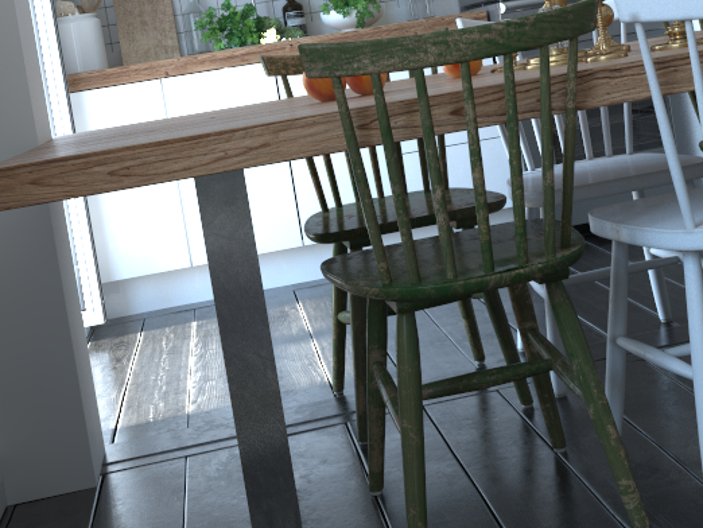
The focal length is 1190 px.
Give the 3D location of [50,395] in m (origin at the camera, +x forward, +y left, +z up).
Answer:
(2.53, 0.61, -0.26)

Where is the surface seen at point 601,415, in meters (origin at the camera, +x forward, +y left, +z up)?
(1.89, -0.39, -0.23)

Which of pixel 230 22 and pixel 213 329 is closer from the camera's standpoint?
pixel 213 329

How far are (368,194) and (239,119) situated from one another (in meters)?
0.50

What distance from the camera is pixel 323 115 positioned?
177 cm

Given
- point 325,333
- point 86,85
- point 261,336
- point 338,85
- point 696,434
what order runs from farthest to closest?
point 86,85
point 325,333
point 696,434
point 261,336
point 338,85

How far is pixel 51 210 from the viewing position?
98.4 inches

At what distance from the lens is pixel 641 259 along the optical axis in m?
3.80

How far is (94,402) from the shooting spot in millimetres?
2734

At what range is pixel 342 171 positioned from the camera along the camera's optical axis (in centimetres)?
428

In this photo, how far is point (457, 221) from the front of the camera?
252cm

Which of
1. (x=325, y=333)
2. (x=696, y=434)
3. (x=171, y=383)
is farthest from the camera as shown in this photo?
(x=325, y=333)

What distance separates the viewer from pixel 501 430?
8.08 feet

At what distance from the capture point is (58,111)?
12.7 ft

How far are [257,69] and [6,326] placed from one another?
191 cm

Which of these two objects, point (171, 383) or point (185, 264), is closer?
point (171, 383)

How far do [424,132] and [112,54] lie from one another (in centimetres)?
313

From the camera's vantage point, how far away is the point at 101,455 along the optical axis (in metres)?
2.72

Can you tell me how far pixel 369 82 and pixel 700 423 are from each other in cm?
90

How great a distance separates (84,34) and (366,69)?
2.75 metres

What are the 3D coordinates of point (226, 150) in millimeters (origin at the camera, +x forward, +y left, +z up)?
(1764, 185, 169)

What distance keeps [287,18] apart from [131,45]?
61 cm

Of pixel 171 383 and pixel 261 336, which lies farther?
pixel 171 383
